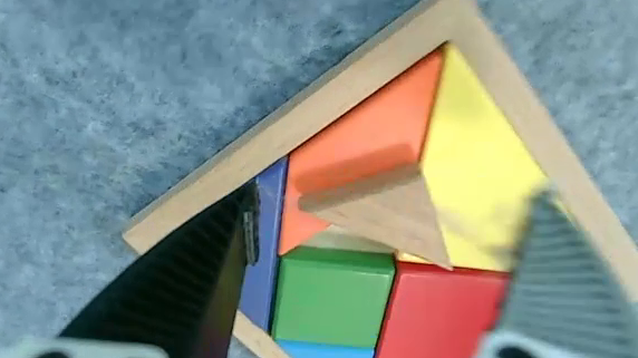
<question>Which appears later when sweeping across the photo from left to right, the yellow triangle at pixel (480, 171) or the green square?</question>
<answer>The yellow triangle</answer>
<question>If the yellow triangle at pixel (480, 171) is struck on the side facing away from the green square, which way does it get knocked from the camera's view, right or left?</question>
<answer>Left</answer>
